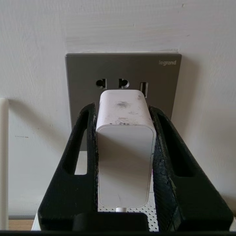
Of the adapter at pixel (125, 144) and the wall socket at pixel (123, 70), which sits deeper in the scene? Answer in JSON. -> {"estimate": "wall socket"}
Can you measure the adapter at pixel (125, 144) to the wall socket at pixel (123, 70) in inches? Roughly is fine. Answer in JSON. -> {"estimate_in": 3}
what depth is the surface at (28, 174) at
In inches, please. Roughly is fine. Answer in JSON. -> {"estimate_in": 8}
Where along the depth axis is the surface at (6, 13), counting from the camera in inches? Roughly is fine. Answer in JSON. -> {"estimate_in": 6}
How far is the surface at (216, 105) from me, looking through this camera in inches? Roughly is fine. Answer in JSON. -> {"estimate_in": 7}
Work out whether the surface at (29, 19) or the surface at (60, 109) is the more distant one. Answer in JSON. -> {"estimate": "surface at (60, 109)"}
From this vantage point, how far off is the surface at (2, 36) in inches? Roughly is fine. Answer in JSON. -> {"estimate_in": 6}
